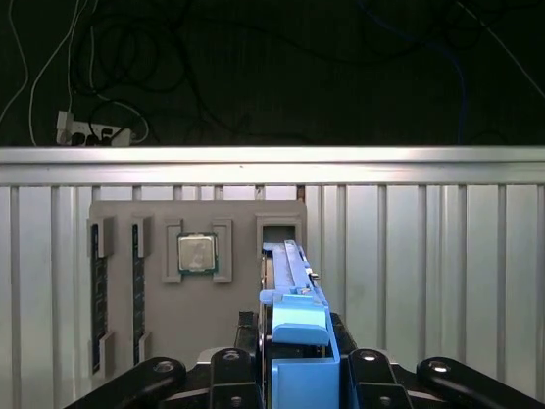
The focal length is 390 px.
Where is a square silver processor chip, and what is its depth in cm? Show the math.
Pixel: (197, 247)
Edges: (197, 233), (197, 273)
Apparent span = 273 - 233 = 40 px
Actual span ≈ 3.7 cm
Depth = focal length × actual span / apparent span = 390 × 3.7 / 40 = 36.1 cm
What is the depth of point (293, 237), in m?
0.363
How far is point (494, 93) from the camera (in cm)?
123.0
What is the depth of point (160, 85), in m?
1.217
